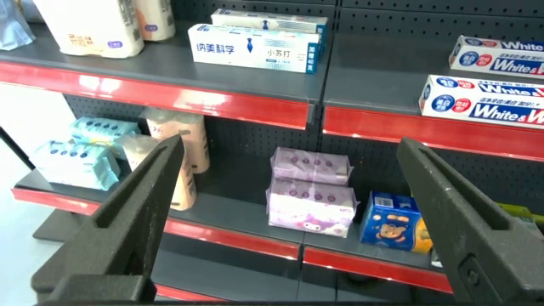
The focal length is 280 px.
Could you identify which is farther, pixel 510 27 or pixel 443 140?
pixel 510 27

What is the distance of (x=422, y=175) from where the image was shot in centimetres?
10.6

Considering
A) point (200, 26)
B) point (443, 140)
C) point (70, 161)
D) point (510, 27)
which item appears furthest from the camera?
point (70, 161)

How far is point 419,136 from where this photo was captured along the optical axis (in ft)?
1.285

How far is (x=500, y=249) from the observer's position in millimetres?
71

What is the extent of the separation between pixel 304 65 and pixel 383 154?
47.3 centimetres

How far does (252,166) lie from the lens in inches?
34.91

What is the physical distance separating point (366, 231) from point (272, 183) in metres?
0.250

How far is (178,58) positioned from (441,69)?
1.538 feet

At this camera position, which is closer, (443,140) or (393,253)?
(443,140)

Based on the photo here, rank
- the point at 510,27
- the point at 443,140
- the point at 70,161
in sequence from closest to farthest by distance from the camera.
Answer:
the point at 443,140
the point at 510,27
the point at 70,161

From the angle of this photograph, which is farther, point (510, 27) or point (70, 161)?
point (70, 161)

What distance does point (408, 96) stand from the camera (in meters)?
0.418

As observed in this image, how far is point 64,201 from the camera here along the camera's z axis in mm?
815

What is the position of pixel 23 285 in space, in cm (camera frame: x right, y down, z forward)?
(-106.1, 54.9, 119.4)

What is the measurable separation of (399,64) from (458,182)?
47.3 cm

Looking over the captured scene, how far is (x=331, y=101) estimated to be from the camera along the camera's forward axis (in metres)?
0.406

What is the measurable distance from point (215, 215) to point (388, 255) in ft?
1.433

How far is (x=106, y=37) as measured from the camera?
490 mm

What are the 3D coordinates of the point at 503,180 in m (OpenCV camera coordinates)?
(0.648, 0.067, 0.781)

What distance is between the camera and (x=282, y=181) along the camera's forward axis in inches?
27.62

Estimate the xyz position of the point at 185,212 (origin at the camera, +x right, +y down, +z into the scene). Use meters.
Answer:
(-0.228, 0.147, 0.740)

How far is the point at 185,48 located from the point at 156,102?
0.152 metres
